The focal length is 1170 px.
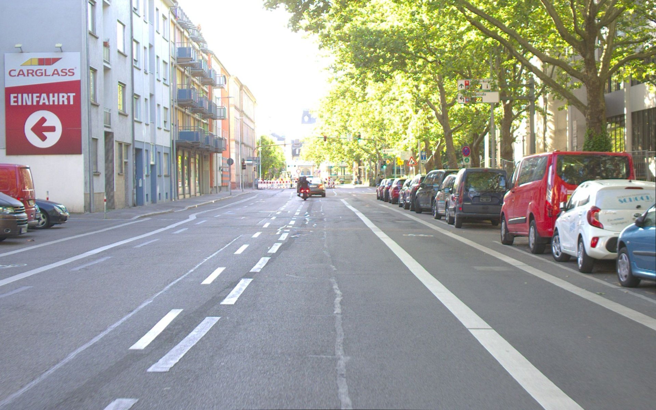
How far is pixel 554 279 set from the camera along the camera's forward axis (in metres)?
16.3

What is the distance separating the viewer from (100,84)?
46770 mm

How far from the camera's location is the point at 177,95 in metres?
71.7

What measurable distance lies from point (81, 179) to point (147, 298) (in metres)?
33.7

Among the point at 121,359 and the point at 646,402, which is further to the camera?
the point at 121,359

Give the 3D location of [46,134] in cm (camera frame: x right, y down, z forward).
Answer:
(-1107, -263, 4638)

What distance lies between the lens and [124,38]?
5337 centimetres

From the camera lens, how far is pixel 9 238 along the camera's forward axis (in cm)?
2650

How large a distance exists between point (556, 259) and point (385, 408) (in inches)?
503

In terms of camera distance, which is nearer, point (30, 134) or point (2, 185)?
point (2, 185)

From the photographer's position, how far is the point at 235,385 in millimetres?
8336

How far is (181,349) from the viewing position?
9.95m

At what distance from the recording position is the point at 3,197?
1072 inches

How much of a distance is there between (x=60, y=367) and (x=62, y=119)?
1515 inches

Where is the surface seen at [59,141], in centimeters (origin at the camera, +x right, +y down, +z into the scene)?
(-1055, -233, 4638)

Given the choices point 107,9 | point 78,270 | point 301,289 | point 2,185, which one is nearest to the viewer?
point 301,289

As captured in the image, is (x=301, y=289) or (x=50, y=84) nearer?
(x=301, y=289)

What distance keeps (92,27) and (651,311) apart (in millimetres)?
36747

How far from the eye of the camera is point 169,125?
224 feet

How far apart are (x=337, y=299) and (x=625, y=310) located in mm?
3251

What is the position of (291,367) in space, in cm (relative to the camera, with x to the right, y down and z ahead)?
(-27, 129, 908)

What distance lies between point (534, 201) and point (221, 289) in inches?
431

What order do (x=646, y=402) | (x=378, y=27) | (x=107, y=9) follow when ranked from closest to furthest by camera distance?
(x=646, y=402)
(x=107, y=9)
(x=378, y=27)
